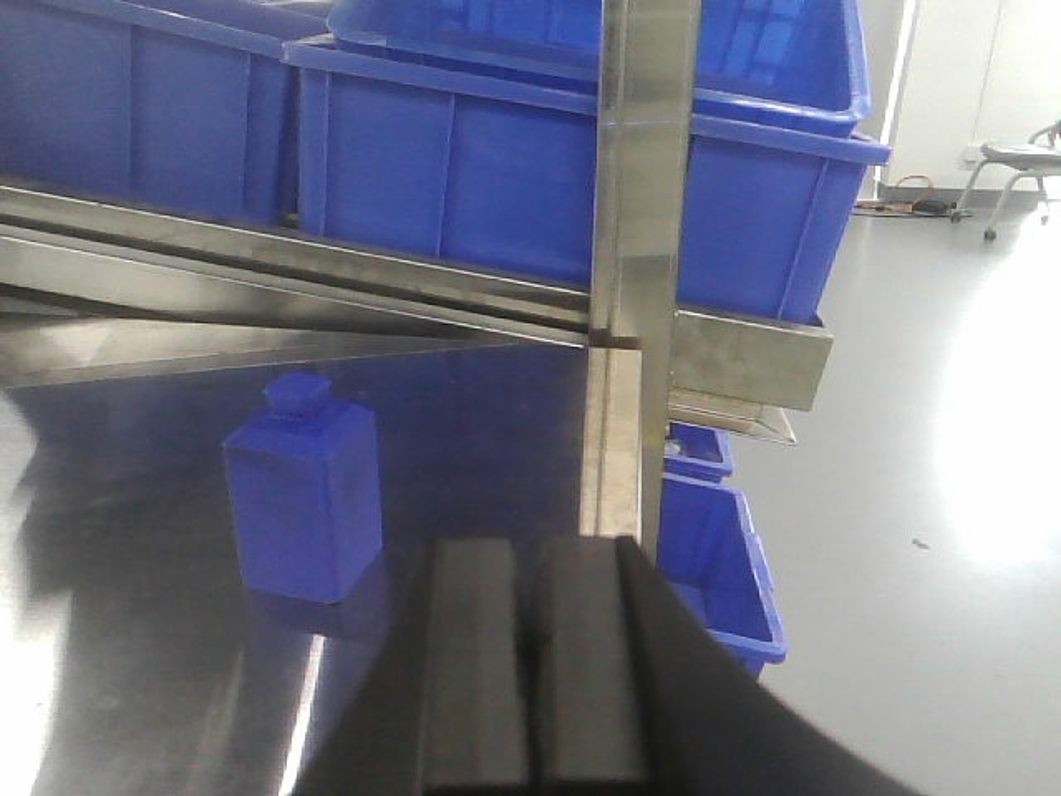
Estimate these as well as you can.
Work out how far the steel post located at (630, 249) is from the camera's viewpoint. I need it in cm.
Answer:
58.9cm
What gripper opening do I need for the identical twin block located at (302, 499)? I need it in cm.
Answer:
6.0cm
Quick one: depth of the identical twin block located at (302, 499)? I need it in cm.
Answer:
32.0cm
